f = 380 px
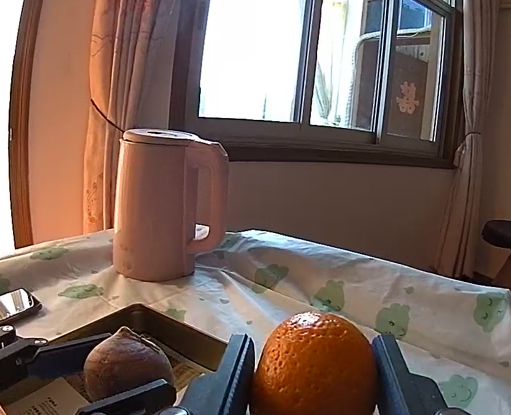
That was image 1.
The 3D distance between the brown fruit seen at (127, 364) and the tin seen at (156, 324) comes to 22.4cm.
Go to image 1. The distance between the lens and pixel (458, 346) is 37.0cm.
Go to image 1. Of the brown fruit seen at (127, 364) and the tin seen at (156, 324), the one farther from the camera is the tin.
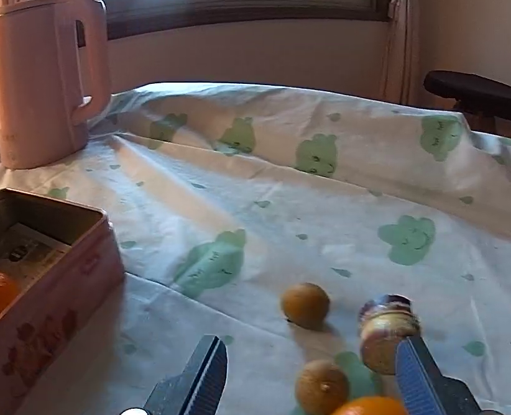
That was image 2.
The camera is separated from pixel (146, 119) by 45.5cm.
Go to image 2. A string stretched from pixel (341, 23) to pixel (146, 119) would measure 167.9cm.
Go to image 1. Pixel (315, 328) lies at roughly 10.0cm from the camera.
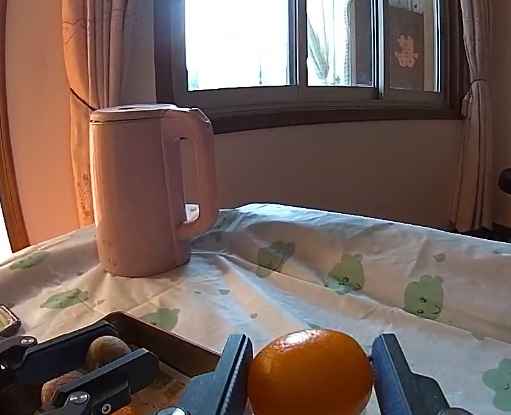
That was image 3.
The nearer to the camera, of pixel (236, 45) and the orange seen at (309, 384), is the orange seen at (309, 384).
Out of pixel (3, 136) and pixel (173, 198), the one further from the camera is pixel (3, 136).
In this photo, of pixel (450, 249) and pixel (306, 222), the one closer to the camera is pixel (450, 249).
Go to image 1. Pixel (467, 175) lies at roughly 209.5cm from the camera.
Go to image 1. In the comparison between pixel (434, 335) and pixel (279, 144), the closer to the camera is pixel (434, 335).
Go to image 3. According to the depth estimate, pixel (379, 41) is 169.2cm from the camera.
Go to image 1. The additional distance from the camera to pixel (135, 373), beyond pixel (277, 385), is 7.4cm.
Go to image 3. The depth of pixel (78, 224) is 109.4cm.
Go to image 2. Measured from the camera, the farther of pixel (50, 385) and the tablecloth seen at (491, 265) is the tablecloth seen at (491, 265).
